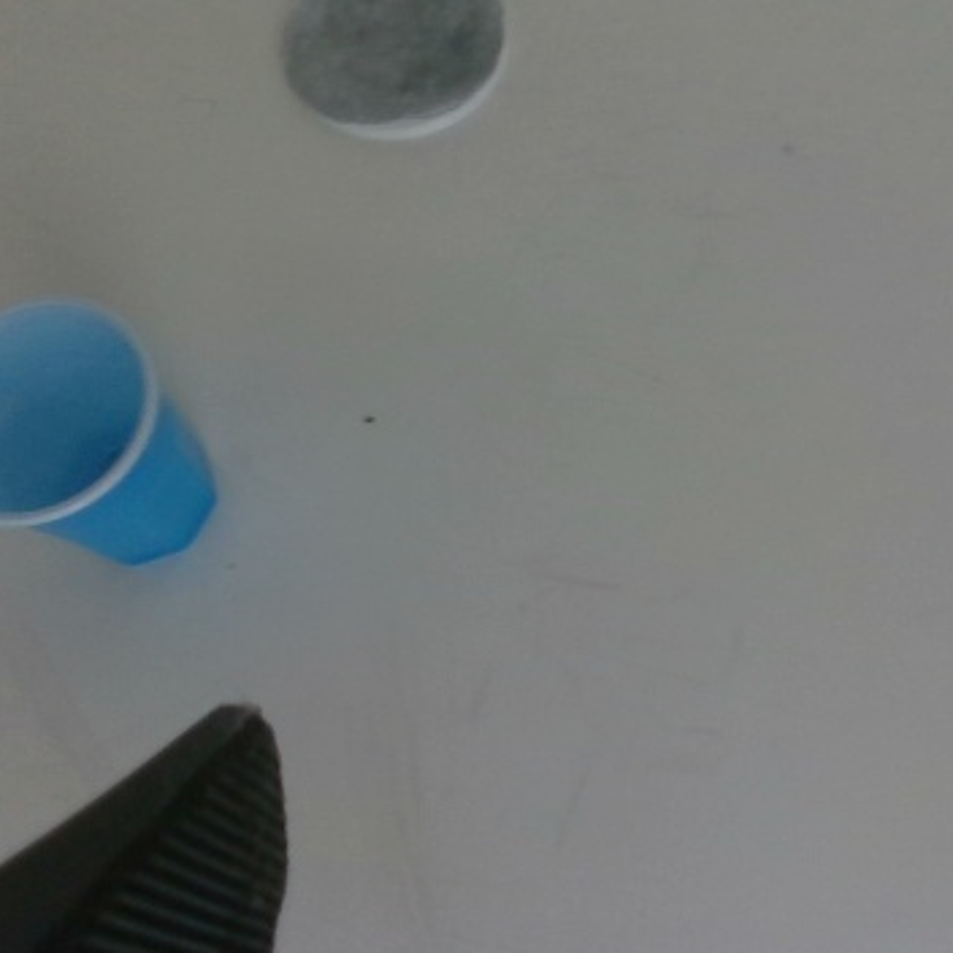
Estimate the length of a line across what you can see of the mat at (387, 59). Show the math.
True size ≈ 8.9 cm
Edge pixels: (282, 59), (504, 59)
Apparent size = 504 - 282 = 222 px
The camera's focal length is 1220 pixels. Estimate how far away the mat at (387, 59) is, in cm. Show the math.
Distance = focal length × true size / apparent size = 1220 × 8.9 / 222 = 48.9 cm
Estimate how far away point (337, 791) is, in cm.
37.7
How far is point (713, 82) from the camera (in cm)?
46.6
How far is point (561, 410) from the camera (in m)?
0.419
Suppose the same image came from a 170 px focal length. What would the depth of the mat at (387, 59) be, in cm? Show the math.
Distance = focal length × true size / apparent size = 170 × 8.9 / 222 = 6.8 cm
